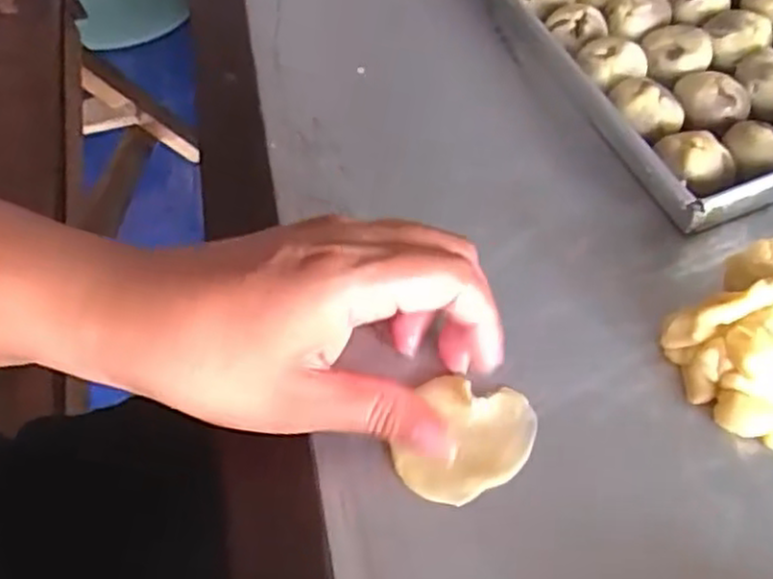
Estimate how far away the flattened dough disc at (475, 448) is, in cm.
29.3
